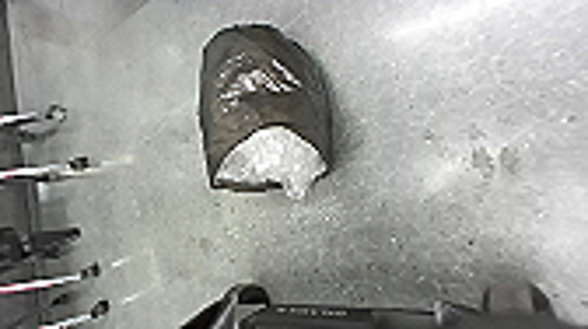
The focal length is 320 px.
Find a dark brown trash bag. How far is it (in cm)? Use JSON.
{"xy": [278, 96], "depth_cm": 55.6}
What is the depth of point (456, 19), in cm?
54.5
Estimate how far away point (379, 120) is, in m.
0.628
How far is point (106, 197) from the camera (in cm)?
135.4
